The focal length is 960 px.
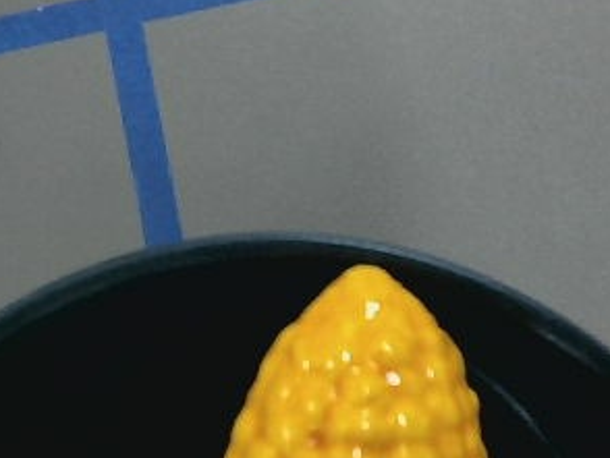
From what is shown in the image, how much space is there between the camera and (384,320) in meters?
0.143

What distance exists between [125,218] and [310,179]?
49 mm

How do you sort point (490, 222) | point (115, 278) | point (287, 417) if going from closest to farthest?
point (287, 417), point (115, 278), point (490, 222)

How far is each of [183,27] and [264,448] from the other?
0.143 meters

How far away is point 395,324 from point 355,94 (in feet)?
0.381

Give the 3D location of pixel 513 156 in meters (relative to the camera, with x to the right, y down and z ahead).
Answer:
(0.053, -0.019, 0.246)

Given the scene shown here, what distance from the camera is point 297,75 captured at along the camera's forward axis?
0.817 ft

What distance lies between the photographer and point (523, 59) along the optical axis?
24.9 centimetres

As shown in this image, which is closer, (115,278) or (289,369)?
(289,369)

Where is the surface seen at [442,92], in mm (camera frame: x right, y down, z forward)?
(35, -35, 248)

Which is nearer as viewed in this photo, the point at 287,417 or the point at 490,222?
the point at 287,417

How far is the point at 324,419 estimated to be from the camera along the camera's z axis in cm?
13.7

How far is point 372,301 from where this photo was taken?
0.145 meters

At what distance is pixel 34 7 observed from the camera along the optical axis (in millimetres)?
252

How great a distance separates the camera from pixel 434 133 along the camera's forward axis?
0.247 m

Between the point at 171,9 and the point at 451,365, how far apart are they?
0.471 ft

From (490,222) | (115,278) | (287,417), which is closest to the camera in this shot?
(287,417)

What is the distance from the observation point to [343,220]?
245 millimetres

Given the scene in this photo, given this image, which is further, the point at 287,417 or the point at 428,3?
the point at 428,3

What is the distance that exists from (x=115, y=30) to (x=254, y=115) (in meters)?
0.044

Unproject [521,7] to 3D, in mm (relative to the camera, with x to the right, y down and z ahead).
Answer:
(56, -57, 250)

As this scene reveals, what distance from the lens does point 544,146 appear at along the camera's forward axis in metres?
0.247

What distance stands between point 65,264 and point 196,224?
35 millimetres
